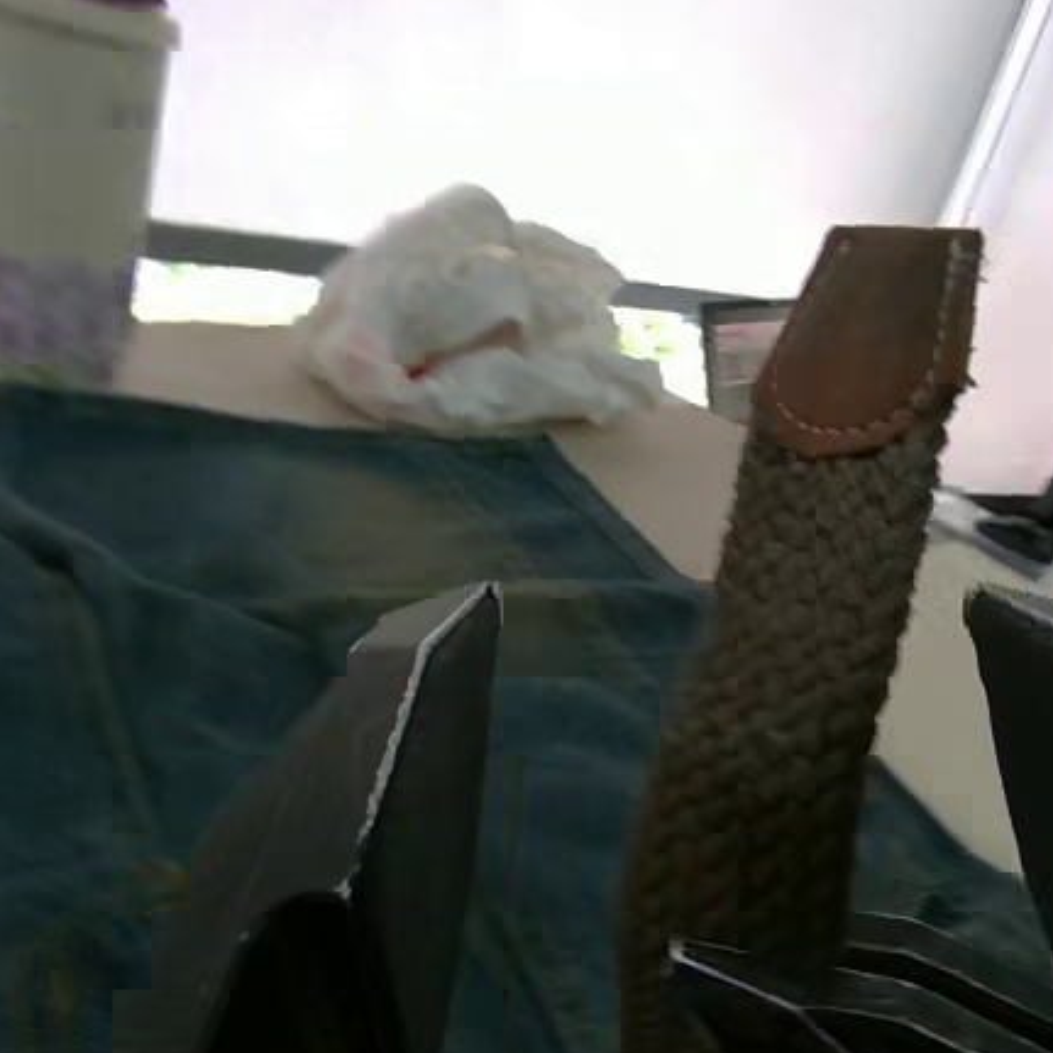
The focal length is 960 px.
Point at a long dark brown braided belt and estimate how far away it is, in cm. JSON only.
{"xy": [743, 853], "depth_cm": 11.0}
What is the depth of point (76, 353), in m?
0.42
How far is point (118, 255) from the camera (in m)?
0.41
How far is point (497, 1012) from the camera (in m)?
0.22
